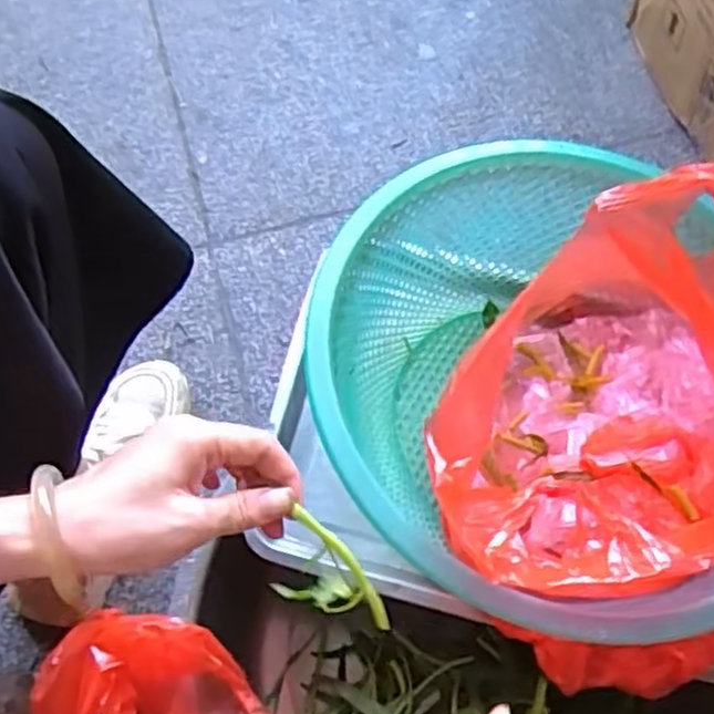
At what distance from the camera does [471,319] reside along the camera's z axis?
2.198 feet

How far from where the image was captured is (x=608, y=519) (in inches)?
18.27

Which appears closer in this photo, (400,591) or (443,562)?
(443,562)

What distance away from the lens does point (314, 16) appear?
0.99 metres

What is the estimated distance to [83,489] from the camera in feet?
1.15

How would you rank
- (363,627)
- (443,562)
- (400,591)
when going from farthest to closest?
(363,627) → (400,591) → (443,562)

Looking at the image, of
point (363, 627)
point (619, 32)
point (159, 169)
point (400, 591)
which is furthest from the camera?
point (619, 32)

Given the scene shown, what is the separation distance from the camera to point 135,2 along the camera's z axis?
979mm

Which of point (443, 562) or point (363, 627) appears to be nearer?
point (443, 562)

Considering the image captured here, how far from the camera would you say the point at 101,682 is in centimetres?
49.8

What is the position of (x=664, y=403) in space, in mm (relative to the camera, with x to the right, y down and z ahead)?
(225, 34, 598)

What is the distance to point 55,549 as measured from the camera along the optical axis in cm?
33.1

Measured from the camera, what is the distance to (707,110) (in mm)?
872

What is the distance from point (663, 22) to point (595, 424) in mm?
557

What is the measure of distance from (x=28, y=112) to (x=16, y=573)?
229 millimetres

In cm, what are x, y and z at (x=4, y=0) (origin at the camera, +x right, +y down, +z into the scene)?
(-42.0, -42.4, 95.0)

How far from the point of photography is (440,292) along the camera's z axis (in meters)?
0.66

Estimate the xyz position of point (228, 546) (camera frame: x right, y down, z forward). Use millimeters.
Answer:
(-110, 162, 680)

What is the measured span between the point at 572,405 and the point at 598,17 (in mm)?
621

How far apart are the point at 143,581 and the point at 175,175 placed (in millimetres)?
434

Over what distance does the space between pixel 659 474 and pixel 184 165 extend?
1.945 feet

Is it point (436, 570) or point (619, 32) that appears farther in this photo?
point (619, 32)

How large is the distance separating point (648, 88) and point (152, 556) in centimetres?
85.4
